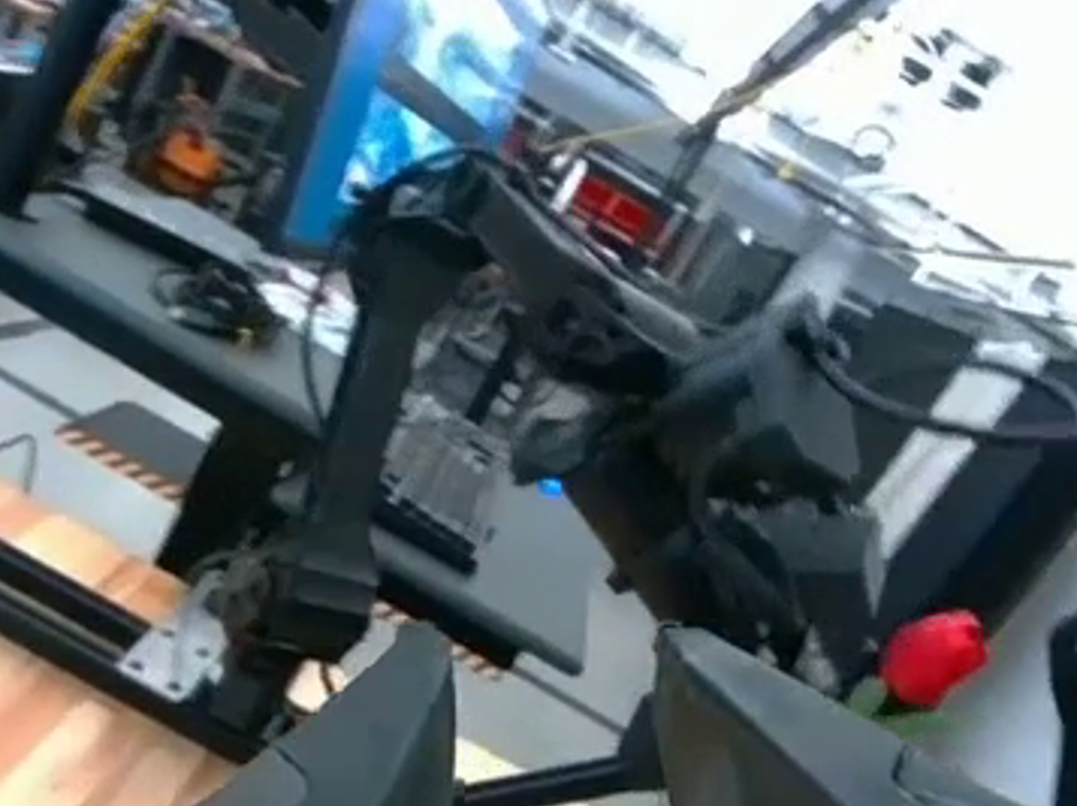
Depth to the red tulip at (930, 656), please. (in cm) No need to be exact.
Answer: It's roughly 42 centimeters from the lens.
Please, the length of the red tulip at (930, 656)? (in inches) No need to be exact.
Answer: About 2 inches.
